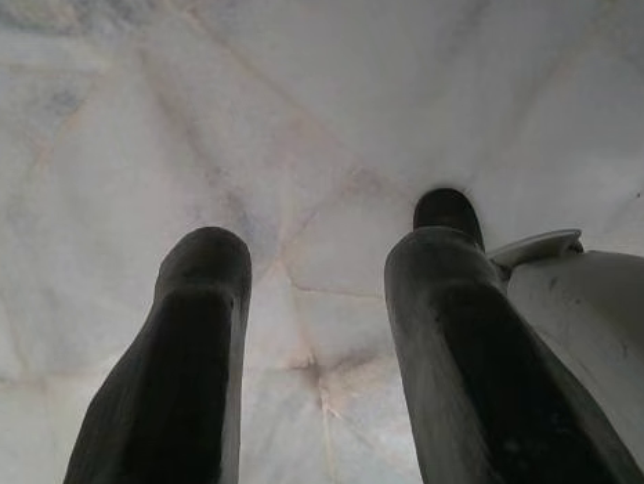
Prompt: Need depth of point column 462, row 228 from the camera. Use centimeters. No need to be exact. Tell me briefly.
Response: In camera coordinates, point column 462, row 228 has a depth of 56 centimeters.

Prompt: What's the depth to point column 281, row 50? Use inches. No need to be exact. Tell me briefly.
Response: The camera sees point column 281, row 50 at a depth of 23 inches.

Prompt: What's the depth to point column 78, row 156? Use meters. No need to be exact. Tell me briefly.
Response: In camera coordinates, point column 78, row 156 has a depth of 0.61 meters.

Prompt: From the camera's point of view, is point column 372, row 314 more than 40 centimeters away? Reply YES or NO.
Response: YES

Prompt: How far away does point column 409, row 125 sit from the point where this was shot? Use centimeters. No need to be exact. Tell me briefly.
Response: Measured from the camera, point column 409, row 125 is 57 centimeters away.

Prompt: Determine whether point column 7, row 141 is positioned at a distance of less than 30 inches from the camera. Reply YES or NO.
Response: YES

